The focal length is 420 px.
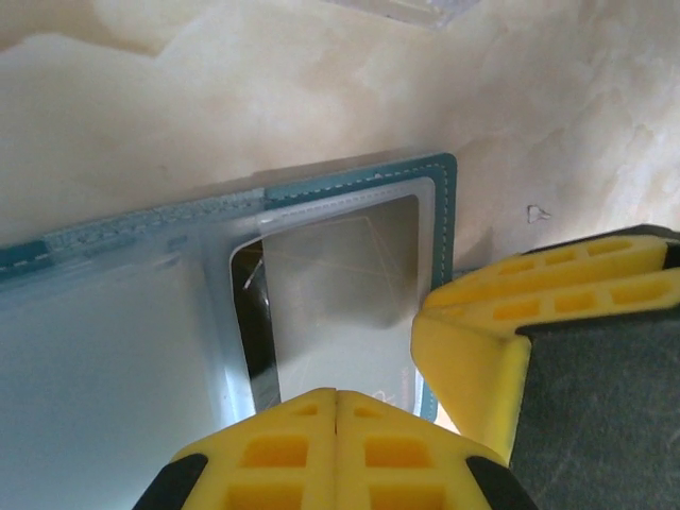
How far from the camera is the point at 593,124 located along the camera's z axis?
156 millimetres

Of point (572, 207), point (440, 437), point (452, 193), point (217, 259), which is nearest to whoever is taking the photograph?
point (440, 437)

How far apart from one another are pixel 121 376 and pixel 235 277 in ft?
0.104

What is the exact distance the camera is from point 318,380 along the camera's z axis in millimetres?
116

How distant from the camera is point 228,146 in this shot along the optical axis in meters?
0.087

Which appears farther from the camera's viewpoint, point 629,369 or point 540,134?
point 540,134

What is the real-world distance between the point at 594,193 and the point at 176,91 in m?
0.169

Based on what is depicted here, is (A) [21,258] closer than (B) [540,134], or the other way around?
(A) [21,258]

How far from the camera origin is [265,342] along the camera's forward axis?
4.08 inches

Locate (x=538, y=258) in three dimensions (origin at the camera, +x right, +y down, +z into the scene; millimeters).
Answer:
(61, 0, 123)

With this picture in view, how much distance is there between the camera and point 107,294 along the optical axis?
0.083 meters

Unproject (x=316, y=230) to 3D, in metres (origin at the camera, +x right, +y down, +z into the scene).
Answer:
(-0.004, -0.007, 0.102)

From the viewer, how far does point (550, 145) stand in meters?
0.146

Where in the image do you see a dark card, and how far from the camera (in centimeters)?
[251, 319], 10.0 centimeters

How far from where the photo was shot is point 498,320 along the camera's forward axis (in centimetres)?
9.1

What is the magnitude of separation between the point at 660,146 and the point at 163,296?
0.222 metres

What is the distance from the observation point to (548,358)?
7.9 centimetres
